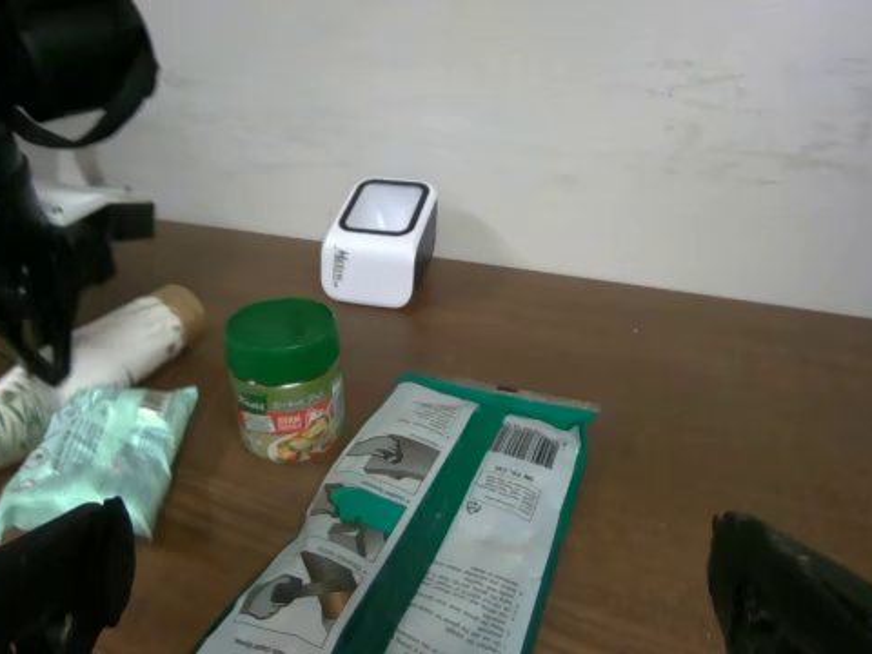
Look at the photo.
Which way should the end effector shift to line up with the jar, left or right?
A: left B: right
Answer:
A
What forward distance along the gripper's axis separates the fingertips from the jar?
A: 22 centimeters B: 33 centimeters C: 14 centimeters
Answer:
A
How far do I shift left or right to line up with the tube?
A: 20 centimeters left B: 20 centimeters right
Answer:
A
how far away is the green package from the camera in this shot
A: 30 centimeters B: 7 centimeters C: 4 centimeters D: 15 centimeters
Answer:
A
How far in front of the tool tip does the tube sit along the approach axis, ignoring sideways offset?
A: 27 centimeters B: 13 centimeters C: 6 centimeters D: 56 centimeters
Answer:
A
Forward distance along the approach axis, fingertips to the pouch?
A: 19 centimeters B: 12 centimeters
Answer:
A
